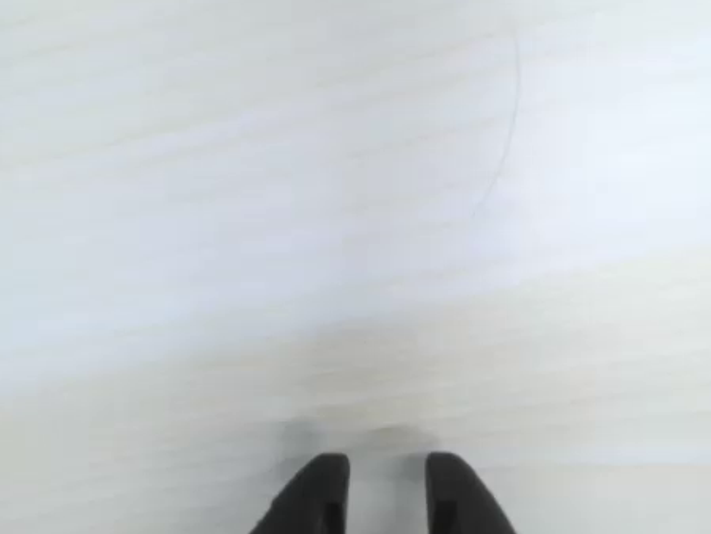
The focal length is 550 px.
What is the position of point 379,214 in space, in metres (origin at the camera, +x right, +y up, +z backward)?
(0.005, 0.012, -0.125)

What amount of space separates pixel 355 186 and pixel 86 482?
3.76 inches

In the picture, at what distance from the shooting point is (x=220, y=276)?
4.98 inches

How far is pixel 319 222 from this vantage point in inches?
4.94

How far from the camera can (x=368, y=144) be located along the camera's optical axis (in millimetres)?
126

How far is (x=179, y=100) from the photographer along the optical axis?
0.13 m

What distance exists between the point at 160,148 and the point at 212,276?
0.03 meters

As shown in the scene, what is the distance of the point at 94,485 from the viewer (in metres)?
0.13

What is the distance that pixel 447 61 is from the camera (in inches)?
4.94

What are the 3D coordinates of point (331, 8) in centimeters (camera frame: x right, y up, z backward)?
(-0.6, 5.7, -12.7)

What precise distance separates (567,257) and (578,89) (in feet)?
0.12

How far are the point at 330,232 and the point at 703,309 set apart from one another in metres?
0.08

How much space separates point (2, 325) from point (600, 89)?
0.15m

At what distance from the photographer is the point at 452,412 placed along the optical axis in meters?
0.12

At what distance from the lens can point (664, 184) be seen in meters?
0.12

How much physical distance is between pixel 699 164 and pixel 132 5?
5.13 inches

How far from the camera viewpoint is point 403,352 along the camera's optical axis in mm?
123

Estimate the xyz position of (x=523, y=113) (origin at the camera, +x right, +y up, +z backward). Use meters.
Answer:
(0.036, 0.033, -0.124)
